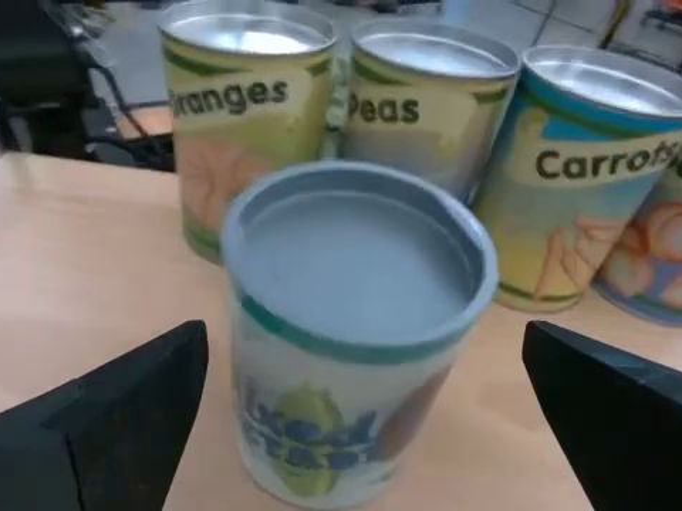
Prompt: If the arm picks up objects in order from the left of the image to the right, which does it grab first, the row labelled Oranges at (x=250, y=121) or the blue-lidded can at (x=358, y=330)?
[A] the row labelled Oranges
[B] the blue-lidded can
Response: [A] the row labelled Oranges

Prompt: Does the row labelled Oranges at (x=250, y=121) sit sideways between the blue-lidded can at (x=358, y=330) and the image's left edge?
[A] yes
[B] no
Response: [A] yes

